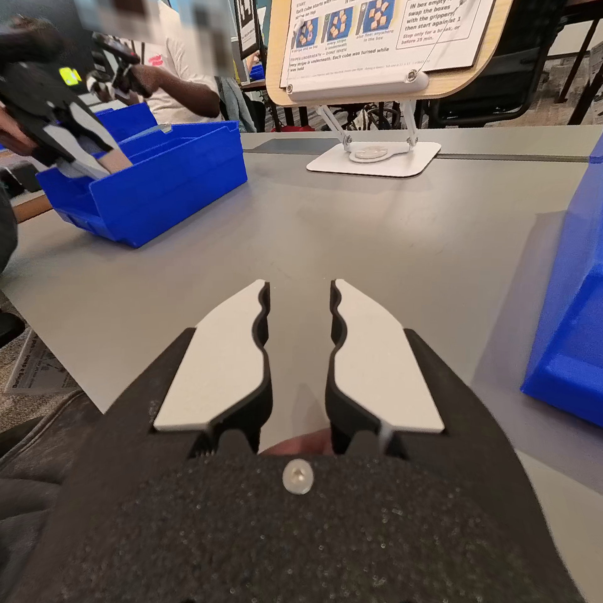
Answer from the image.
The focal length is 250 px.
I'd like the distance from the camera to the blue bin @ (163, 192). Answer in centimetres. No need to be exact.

39 centimetres.

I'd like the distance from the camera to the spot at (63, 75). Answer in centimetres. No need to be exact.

279 centimetres.

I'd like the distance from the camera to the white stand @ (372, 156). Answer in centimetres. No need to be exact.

48 centimetres.

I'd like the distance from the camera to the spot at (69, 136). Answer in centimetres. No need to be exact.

35 centimetres.

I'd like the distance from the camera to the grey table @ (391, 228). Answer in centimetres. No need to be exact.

32 centimetres.

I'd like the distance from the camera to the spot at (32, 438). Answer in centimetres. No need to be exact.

27 centimetres.

